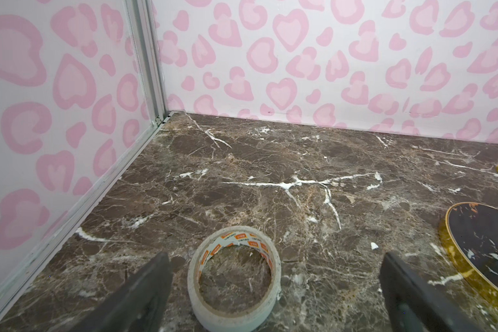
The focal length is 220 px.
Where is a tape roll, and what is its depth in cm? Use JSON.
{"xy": [222, 323], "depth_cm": 18.4}
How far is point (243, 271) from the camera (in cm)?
24.0
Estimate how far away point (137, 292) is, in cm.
7.2
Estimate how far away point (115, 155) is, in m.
0.42
